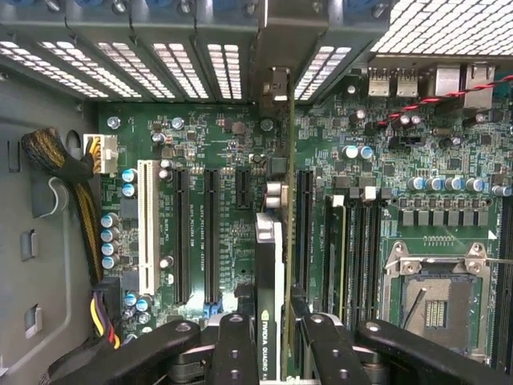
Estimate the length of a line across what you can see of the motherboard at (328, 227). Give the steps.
True size ≈ 27.2 cm
Edges: (102, 224), (500, 230)
Size in pixels = √((500 − 102)² + (230 − 224)²) = 398 px
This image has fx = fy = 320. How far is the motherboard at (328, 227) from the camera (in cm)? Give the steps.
Distance = focal length × true size ÷ size in pixels = 320 × 27.2 ÷ 398 = 21.9 cm
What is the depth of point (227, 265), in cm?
21.5
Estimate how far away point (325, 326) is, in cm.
10.3
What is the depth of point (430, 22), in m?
0.137
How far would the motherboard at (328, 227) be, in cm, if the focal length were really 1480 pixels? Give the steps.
Distance = focal length × true size ÷ size in pixels = 1480 × 27.2 ÷ 398 = 101.1 cm
